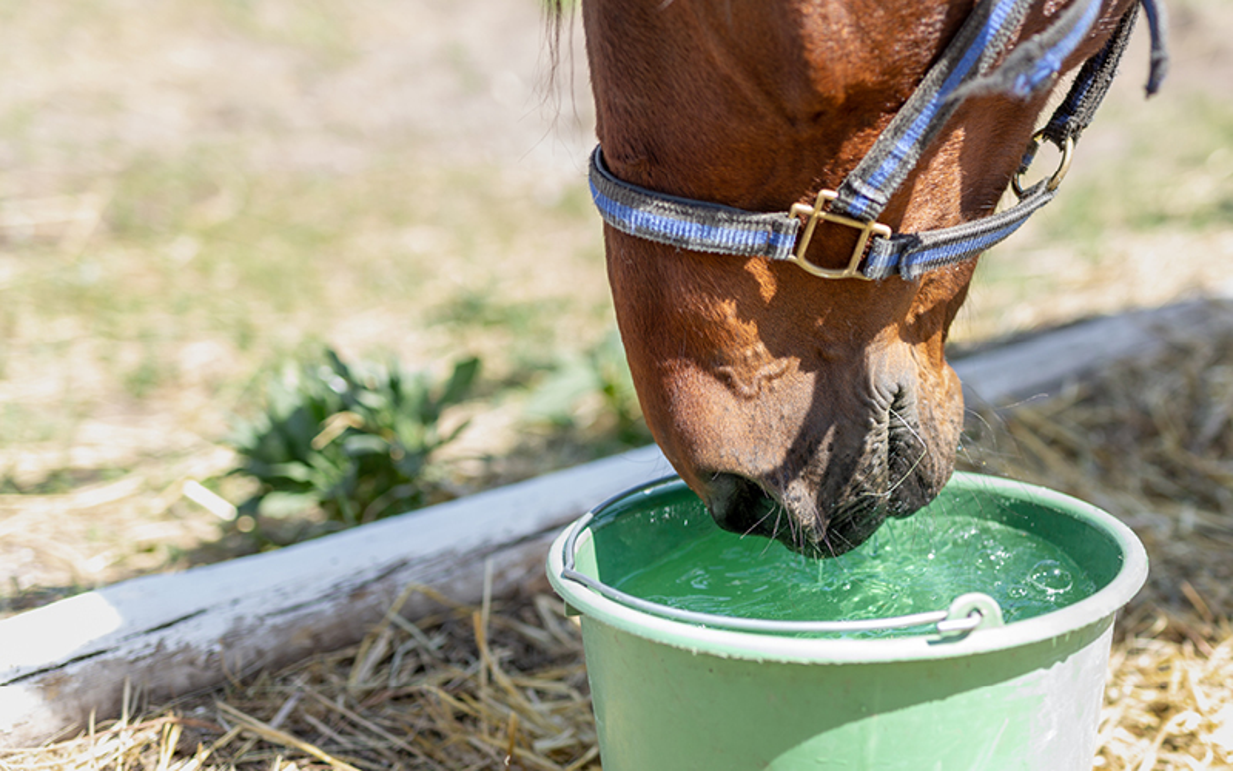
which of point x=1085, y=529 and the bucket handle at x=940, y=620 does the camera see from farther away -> Looking at point x=1085, y=529 and the bucket handle at x=940, y=620, the one further back is point x=1085, y=529.
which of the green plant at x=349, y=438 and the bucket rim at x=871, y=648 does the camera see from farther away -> Looking at the green plant at x=349, y=438 and the bucket rim at x=871, y=648, the one further back is the green plant.
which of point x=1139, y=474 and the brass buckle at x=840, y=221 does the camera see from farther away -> Looking at point x=1139, y=474 and the brass buckle at x=840, y=221, the one further back is point x=1139, y=474.
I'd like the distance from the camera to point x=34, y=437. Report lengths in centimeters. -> The range from the camera to point x=34, y=437 is 155.9 cm.
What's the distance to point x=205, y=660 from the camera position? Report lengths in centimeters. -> Measured from the camera, point x=205, y=660 is 100.0 cm away.
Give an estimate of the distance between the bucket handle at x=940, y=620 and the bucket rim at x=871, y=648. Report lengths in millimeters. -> The estimated distance from the bucket rim at x=871, y=648 to the bucket handle at x=940, y=620 is 67 mm.
